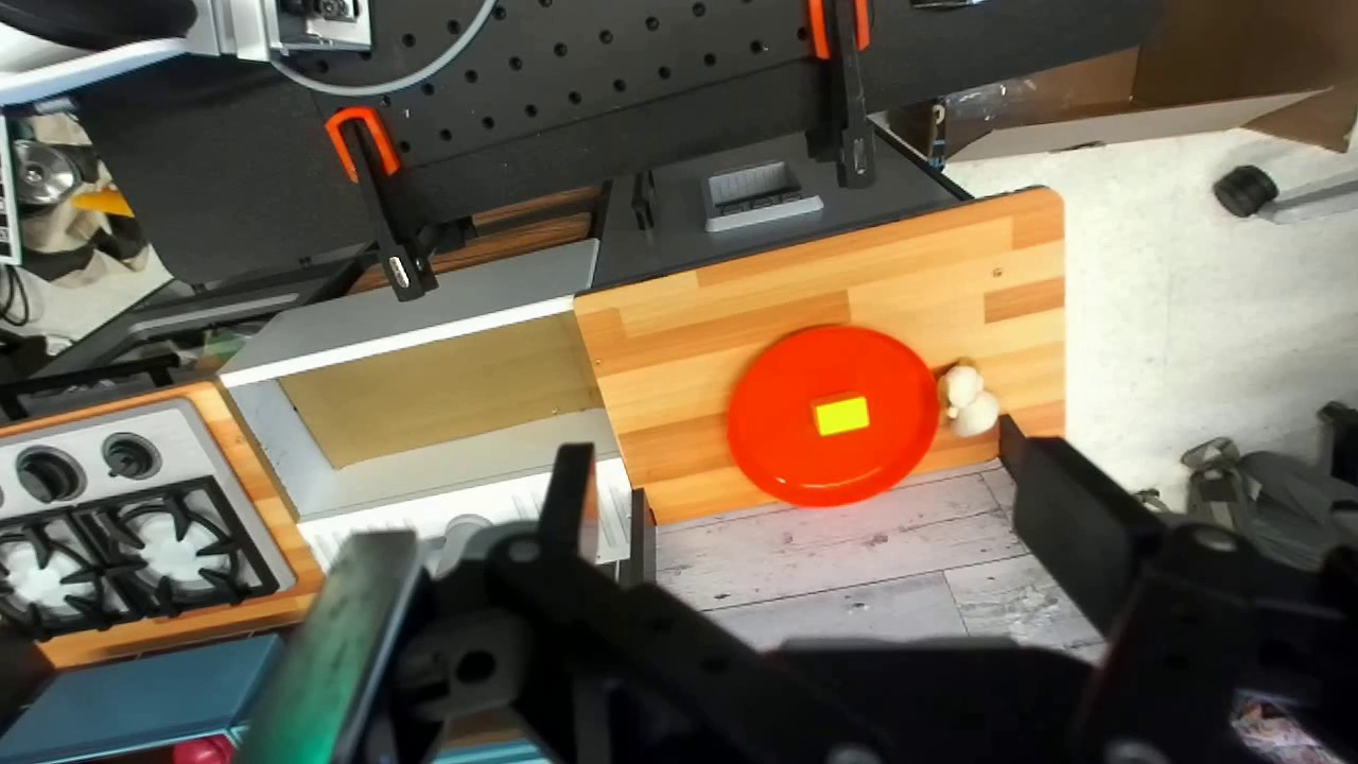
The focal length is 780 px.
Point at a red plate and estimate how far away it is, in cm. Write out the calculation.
Location: (836, 364)
Endpoints: (728, 416), (938, 416)
Apparent span = 938 - 728 = 210 px
Physical span ≈ 18.6 cm
Distance = focal length · physical span / apparent span = 780 · 18.6 / 210 = 69.1 cm
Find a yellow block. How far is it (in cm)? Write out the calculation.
Location: (841, 417)
Endpoints: (816, 421), (867, 411)
Apparent span = √((867 - 816)² + (421 - 411)²) = 52 px
Physical span ≈ 4.6 cm
Distance = focal length · physical span / apparent span = 780 · 4.6 / 52 = 69.0 cm
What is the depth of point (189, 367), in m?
0.750
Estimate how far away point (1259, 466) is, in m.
1.374
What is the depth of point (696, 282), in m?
0.641
